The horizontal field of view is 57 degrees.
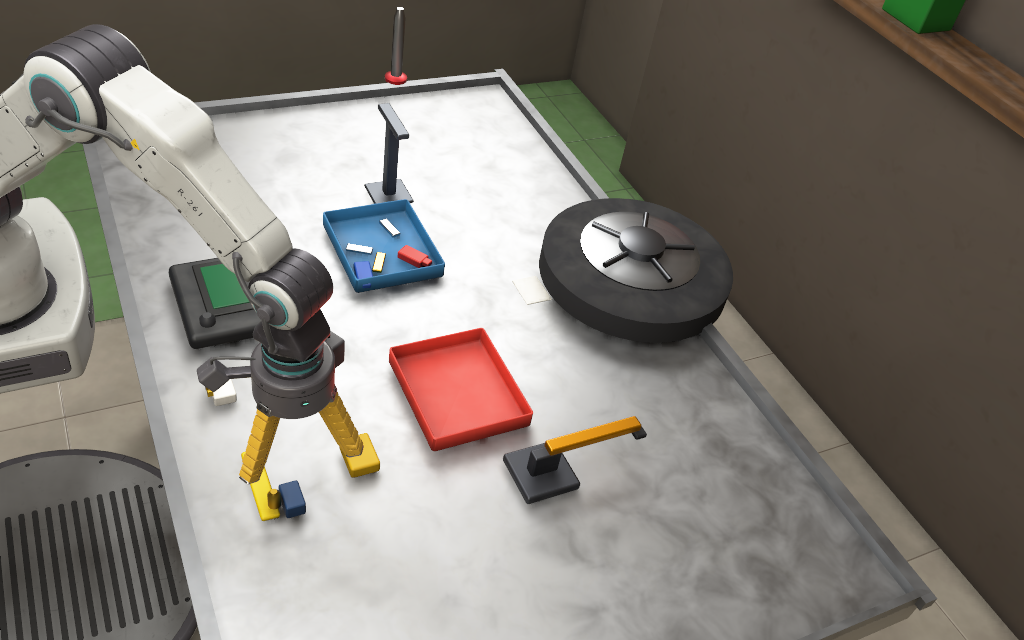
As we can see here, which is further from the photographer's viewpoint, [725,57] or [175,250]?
[725,57]

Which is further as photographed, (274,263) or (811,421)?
(811,421)

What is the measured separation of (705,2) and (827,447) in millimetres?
1270

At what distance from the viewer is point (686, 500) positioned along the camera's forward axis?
1265mm

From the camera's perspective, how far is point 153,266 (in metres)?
1.45

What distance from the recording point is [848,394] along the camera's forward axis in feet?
7.98

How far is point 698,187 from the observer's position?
284.3 centimetres

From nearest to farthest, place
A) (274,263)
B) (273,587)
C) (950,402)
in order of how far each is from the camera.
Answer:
(274,263) → (273,587) → (950,402)

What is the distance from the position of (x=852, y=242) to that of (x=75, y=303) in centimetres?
179.0

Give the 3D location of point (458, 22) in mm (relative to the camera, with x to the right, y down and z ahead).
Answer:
(-186, -1036, 3274)

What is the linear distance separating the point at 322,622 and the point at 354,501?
0.553 ft

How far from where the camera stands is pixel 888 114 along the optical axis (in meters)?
2.14

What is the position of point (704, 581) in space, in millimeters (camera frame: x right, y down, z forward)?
(241, 327, 1177)

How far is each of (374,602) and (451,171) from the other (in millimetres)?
890

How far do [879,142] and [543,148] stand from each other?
85.9 cm

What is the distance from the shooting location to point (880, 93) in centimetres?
214.7

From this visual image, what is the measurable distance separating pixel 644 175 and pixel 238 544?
2.24 metres

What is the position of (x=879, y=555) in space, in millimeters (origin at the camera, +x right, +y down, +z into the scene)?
(483, 310, 1236)

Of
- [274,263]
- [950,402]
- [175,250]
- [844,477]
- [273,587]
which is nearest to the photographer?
[274,263]

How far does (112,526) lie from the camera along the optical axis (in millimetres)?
1712

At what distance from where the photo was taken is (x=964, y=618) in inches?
83.41

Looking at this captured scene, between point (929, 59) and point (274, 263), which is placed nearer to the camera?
point (274, 263)

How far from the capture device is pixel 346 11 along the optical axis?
3069 mm
